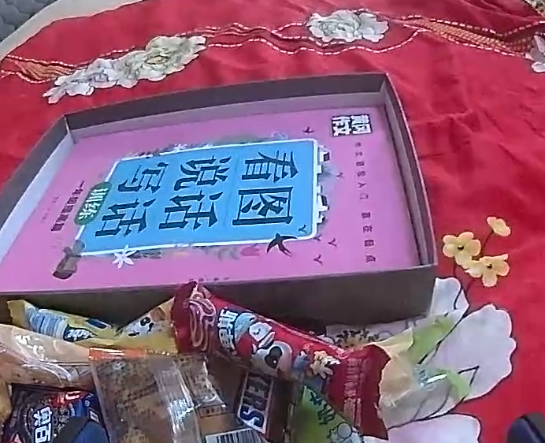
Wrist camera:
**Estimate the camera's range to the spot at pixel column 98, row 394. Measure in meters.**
I'd estimate 0.191 m.

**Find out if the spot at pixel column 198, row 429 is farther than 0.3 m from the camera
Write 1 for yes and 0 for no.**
0

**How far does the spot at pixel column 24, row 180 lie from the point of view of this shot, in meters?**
It's 0.365 m away.

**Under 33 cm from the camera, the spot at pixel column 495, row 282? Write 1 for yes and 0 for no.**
1

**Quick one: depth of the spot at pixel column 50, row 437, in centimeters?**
It's about 19.0 cm away.

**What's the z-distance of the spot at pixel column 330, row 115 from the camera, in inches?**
The depth is 15.4 in.

